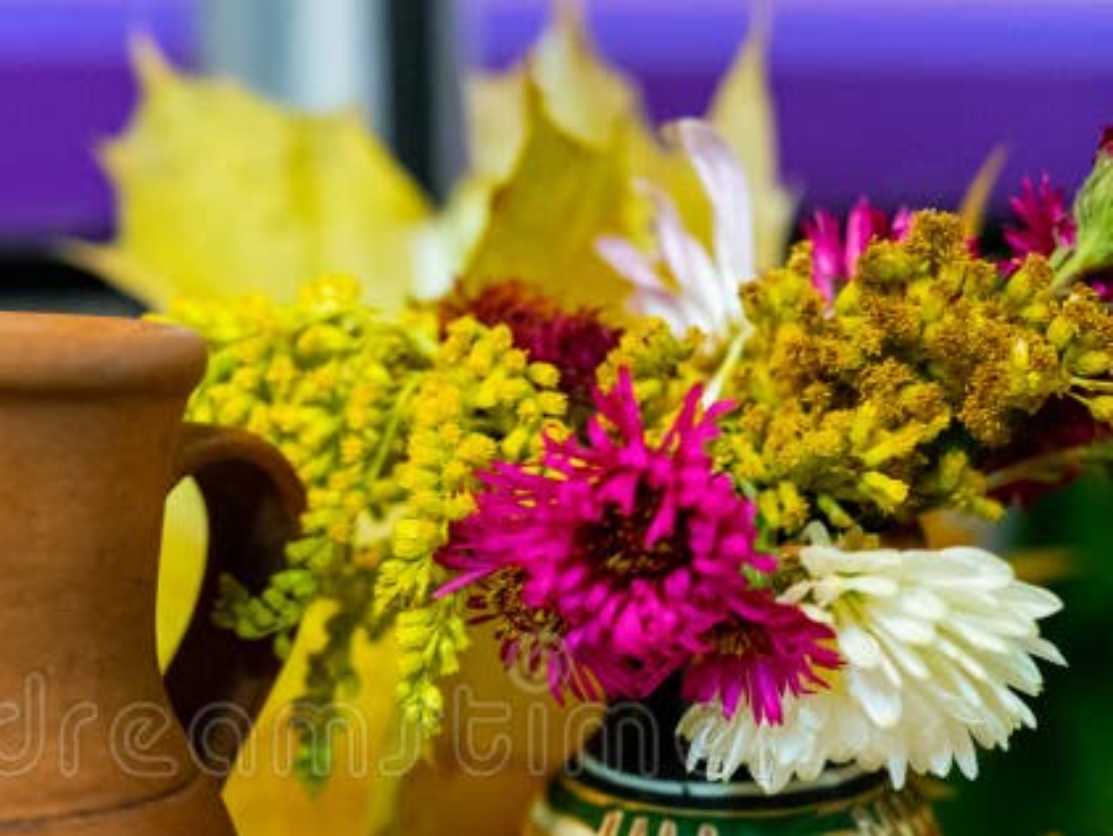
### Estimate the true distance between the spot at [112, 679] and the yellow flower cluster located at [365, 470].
Around 2.8 inches.

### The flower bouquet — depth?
Its depth is about 18.1 inches.

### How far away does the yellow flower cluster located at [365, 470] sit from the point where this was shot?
19.3 inches.

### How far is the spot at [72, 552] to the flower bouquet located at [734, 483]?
~4.0 inches

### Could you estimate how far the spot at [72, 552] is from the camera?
Looks like 16.8 inches.

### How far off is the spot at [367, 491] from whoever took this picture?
Somewhere near 19.3 inches.

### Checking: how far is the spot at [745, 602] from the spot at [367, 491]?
Best guess: 2.9 inches.

